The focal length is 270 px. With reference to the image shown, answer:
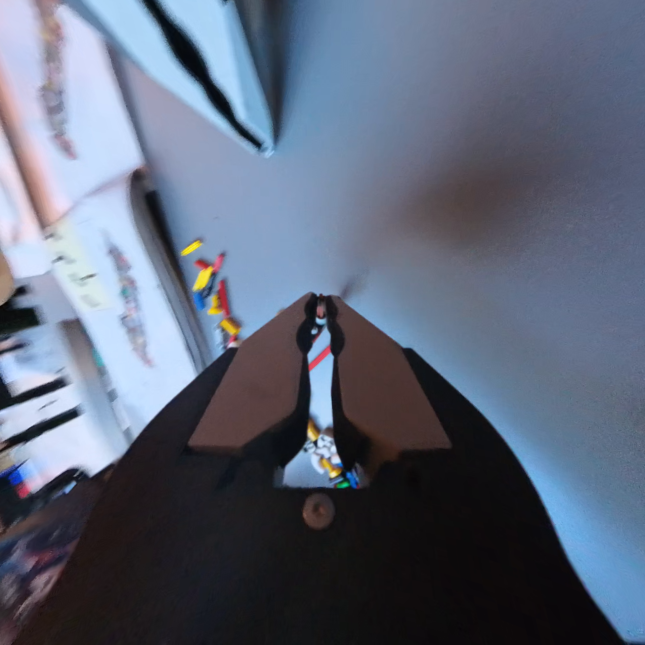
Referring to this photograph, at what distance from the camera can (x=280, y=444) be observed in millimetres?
69

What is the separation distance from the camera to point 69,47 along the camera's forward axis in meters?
0.233

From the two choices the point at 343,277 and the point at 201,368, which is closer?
the point at 343,277

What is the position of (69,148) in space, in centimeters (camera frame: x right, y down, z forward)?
(-26.0, -17.9, 27.8)

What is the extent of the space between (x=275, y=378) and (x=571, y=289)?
5.46 inches

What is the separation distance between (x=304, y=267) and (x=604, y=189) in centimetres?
15.1

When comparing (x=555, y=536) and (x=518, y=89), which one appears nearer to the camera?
(x=555, y=536)

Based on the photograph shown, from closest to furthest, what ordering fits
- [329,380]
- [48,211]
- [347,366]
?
[347,366] < [329,380] < [48,211]

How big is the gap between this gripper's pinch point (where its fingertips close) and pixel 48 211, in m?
0.426

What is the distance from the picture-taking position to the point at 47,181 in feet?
1.045

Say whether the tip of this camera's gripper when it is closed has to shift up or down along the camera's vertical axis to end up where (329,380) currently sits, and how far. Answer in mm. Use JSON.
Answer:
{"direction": "down", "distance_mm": 60}

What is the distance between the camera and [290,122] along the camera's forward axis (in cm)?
16.3

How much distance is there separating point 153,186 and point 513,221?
272mm

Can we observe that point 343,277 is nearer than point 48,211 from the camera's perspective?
Yes

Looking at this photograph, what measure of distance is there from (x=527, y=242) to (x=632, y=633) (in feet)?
0.766

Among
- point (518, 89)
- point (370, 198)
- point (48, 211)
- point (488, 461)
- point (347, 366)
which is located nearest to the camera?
point (488, 461)

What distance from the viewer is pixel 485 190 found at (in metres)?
0.128

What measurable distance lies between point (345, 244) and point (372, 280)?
2.8 cm

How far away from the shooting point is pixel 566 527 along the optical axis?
0.156 metres

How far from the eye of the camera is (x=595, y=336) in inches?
4.92

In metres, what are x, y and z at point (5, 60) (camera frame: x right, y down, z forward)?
(-0.339, -0.279, 0.289)

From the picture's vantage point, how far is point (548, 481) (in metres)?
0.154

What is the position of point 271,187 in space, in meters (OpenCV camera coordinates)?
(-0.035, -0.091, 0.183)

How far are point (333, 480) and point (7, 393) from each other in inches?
70.11

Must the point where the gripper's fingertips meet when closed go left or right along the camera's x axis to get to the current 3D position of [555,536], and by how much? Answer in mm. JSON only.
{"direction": "right", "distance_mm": 43}

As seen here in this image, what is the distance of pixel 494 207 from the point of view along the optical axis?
0.421 ft

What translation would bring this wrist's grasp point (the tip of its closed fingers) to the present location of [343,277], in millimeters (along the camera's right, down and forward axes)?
(14, -14, 25)
